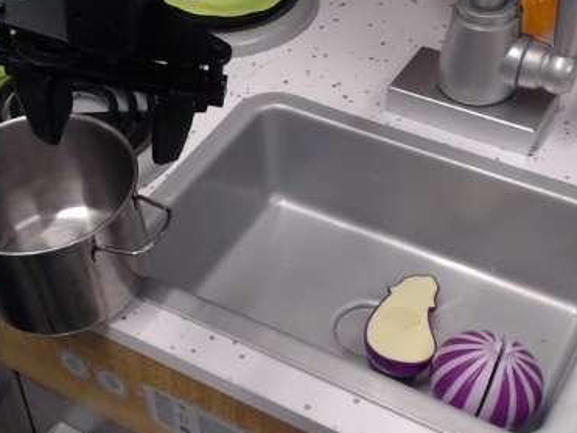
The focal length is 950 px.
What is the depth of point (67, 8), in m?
0.367
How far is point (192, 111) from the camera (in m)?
0.399
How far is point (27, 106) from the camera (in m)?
0.415
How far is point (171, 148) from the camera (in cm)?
42.2
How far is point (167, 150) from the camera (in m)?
0.424
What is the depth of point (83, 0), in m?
0.362
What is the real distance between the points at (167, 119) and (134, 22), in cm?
4.9
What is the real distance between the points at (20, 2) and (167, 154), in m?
0.090
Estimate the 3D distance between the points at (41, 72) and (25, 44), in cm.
1.3
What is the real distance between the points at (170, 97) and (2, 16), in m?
0.075
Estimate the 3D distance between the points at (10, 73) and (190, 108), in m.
0.078
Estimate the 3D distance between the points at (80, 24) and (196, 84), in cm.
5.3
